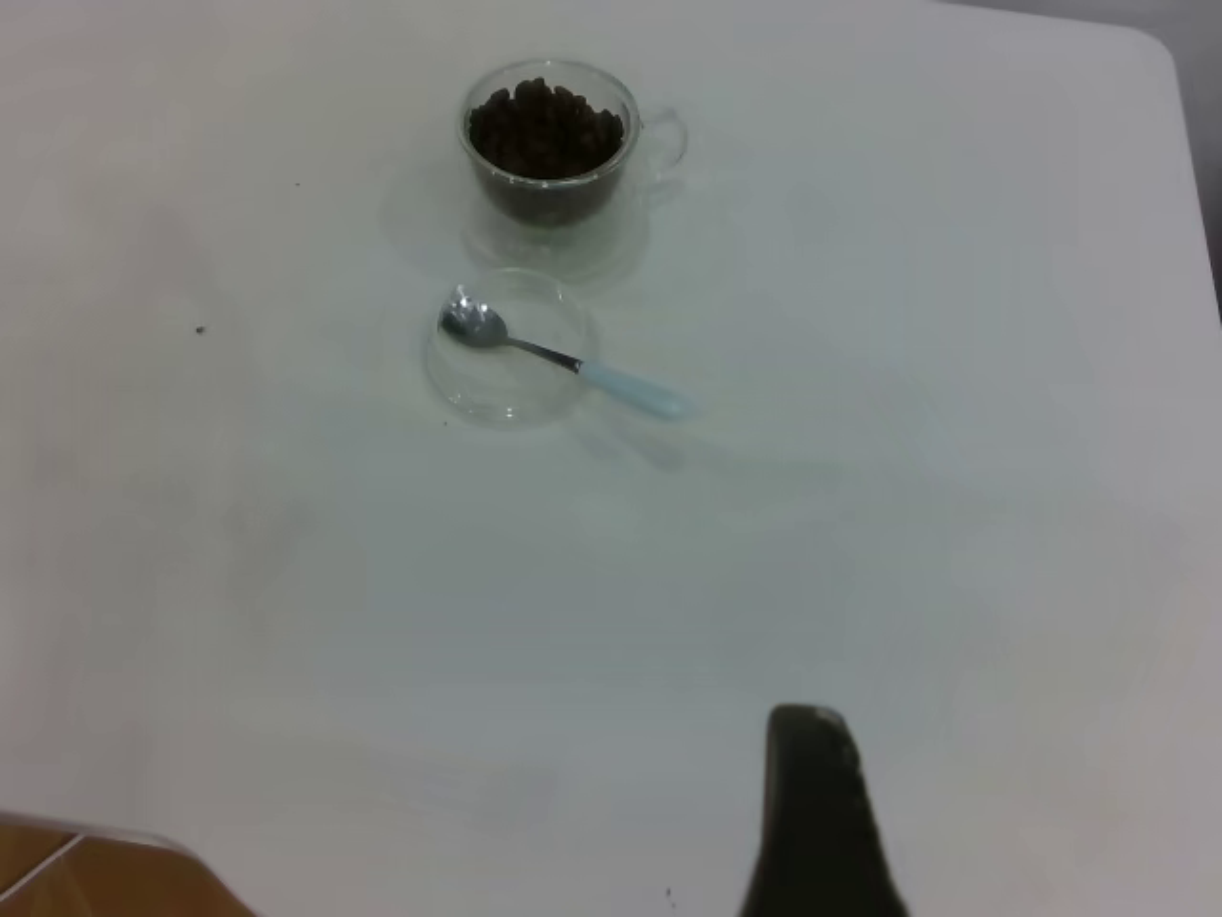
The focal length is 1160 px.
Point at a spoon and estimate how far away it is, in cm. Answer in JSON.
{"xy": [468, 319], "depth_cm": 56.8}
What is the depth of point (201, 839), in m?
0.440
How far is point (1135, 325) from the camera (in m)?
0.583
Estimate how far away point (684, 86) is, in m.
0.658
